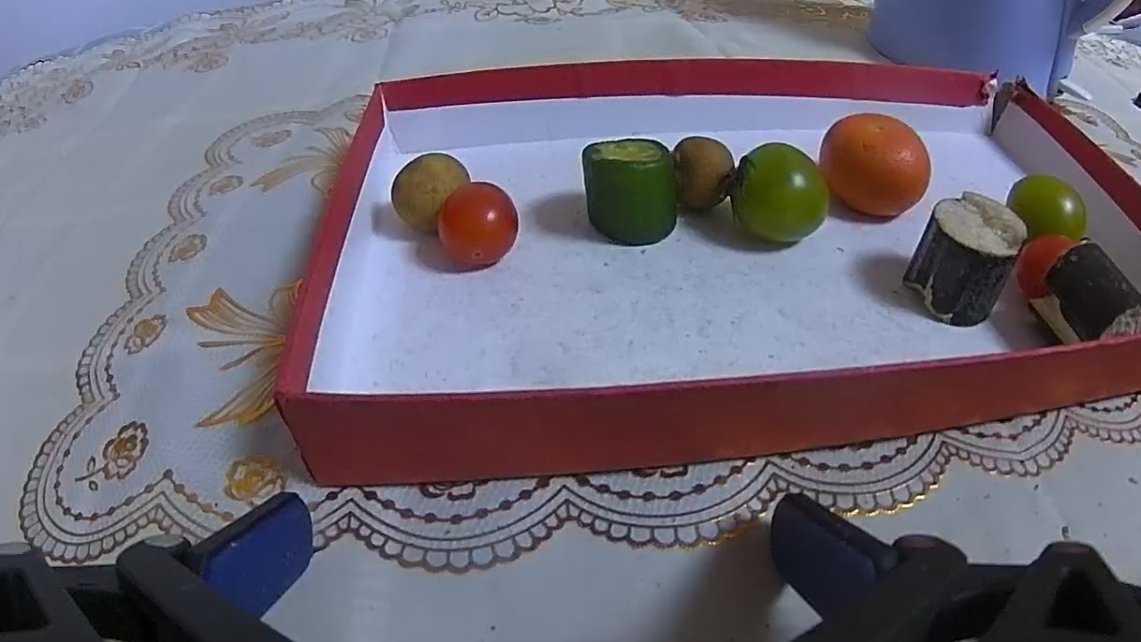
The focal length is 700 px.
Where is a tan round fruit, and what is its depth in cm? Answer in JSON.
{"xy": [430, 190], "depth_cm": 22.9}
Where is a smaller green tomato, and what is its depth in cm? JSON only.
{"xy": [1047, 208], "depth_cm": 20.7}
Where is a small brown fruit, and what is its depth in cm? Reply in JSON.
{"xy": [703, 172], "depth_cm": 23.2}
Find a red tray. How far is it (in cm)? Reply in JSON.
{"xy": [749, 420], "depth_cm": 15.2}
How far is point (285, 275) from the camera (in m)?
0.232
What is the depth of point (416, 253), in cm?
23.8
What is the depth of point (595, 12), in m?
0.463
